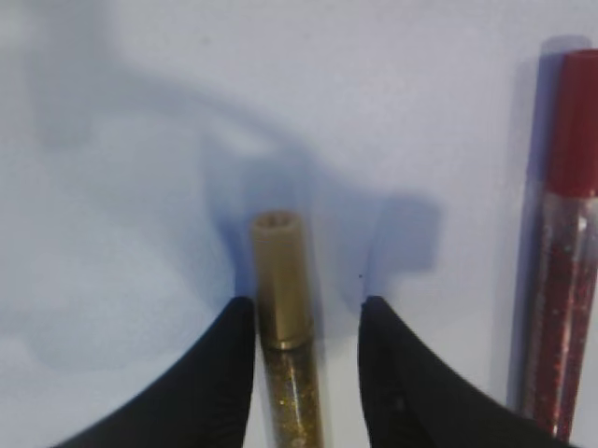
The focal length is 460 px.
Up or down, and how much, to bring the fingers in line with the gold glue pen seen at (282, 317) in the wrist camera picture in centimetres? Digits only. Use signs: + is down.

-0.8

How big is the sideways gap from the hand to the gold glue pen seen at (282, 317), and which way in centimetres? Digits only. Count right as positive.

-0.6

